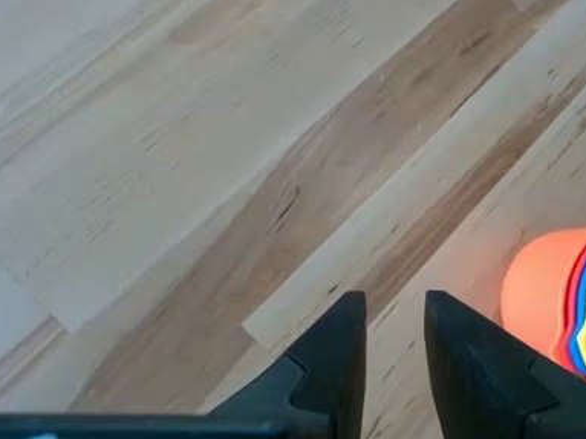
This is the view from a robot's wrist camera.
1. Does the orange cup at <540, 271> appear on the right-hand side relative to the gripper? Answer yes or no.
yes
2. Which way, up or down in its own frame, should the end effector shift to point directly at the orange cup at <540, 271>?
down
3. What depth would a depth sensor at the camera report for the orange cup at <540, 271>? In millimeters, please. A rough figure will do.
235
